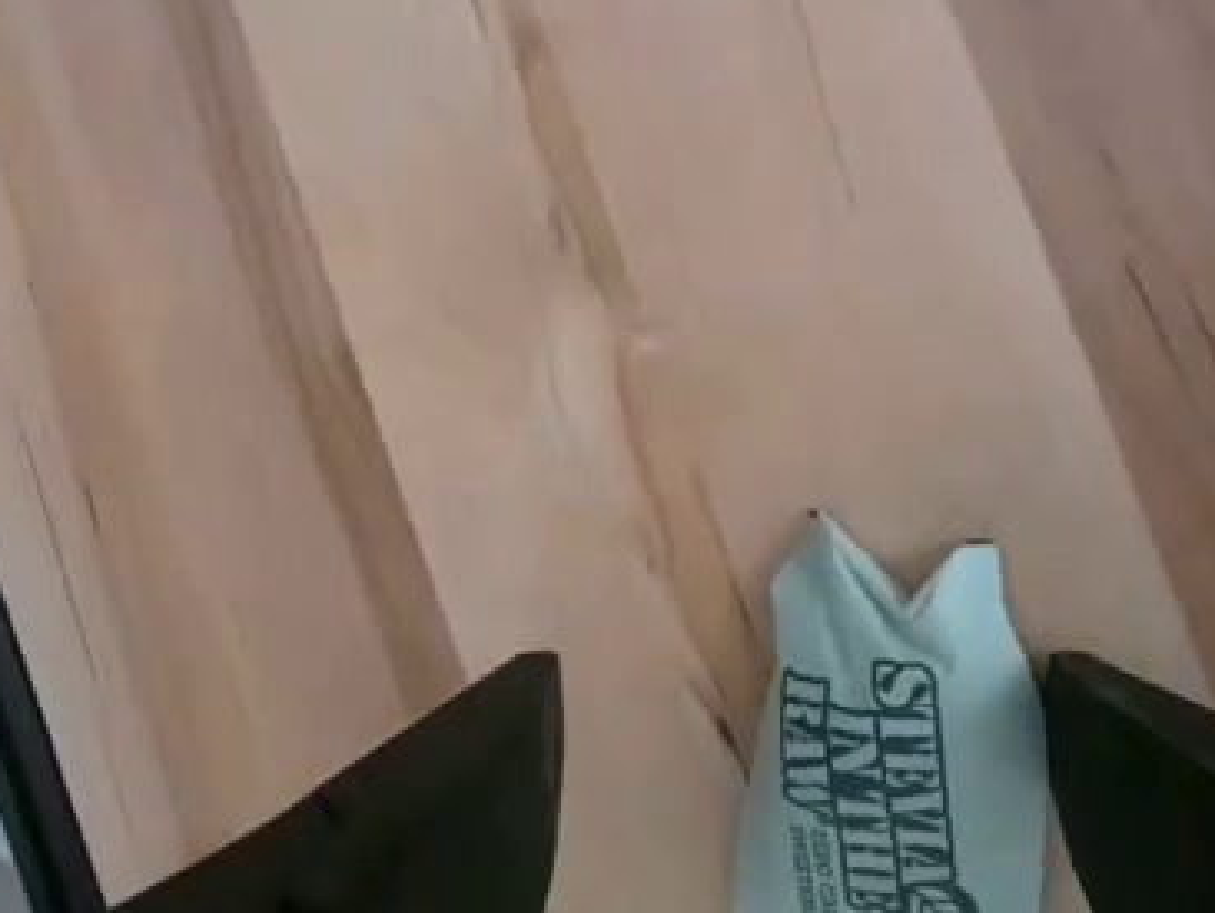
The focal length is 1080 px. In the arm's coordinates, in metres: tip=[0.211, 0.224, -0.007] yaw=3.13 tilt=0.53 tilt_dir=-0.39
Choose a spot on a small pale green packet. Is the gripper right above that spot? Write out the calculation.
Small pale green packet: at (894, 795)
Where the gripper would land: (823, 694)
Gap right in the picture ≈ 0.008 m
Gap up in the picture ≈ -0.009 m
Picture right, in the arm's axes = (cos(yaw), sin(yaw)) = (cos(3.13), sin(3.13)) = (-1.000, 0.012)
Picture up, in the arm's axes = (-sin(yaw), cos(yaw)) = (-0.012, -1.000)
Move = gap right × picture right + gap up × picture up = 0.008 × (-1.000, 0.012) + (-0.009) × (-0.012, -1.000) = (-0.008, 0.009) m
Goal = tip + move = (0.211, 0.224) + (-0.008, 0.009) = (0.203, 0.233) m
Distance to move = √((-0.008)² + 0.009²) = 0.012 m
Lined up (within 0.02 m)? 0.012 < 0.02, so yes
